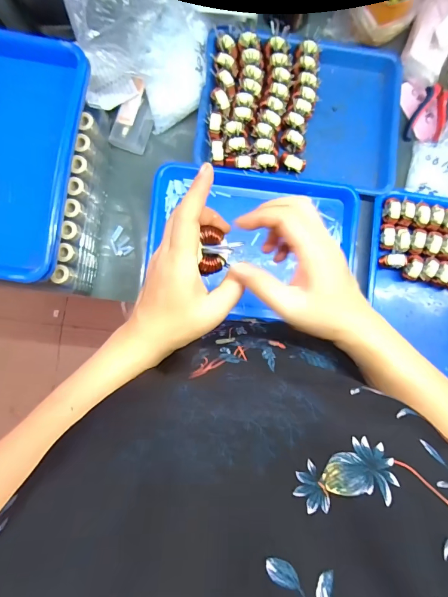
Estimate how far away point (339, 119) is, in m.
0.54
